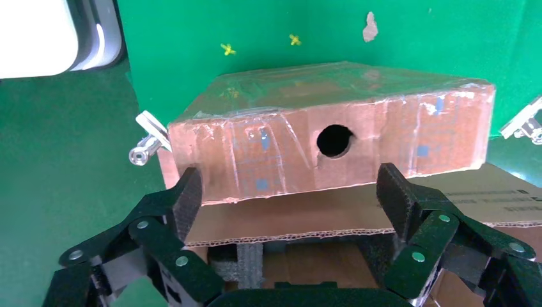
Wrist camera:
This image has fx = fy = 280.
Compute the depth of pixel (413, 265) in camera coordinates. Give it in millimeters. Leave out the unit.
79

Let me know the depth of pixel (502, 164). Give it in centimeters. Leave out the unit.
42.0

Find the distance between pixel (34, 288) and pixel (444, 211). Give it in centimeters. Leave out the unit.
70.2

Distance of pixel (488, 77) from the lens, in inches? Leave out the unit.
14.5

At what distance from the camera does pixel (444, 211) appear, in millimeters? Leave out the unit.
105

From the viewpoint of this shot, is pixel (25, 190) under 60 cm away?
yes

